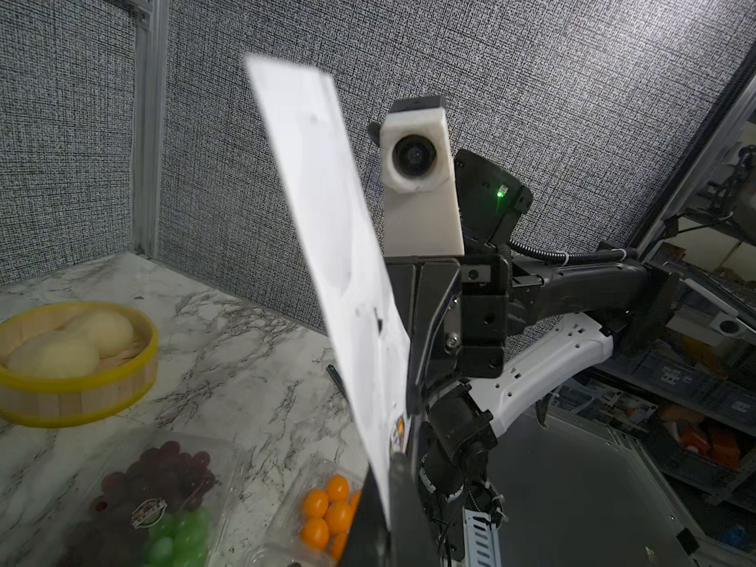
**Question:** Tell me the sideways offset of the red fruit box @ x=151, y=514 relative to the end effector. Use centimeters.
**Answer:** Left: 19.8 centimeters

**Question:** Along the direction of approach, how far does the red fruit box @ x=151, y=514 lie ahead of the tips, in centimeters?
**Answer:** 9.8 centimeters

